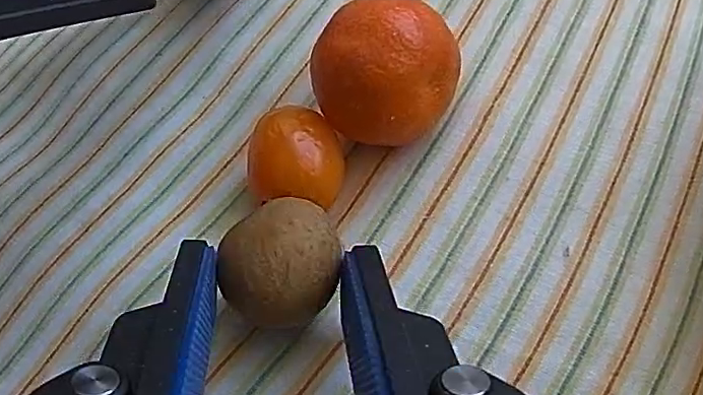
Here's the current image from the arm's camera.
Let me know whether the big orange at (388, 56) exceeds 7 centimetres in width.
no
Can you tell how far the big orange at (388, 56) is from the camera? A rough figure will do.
14 centimetres
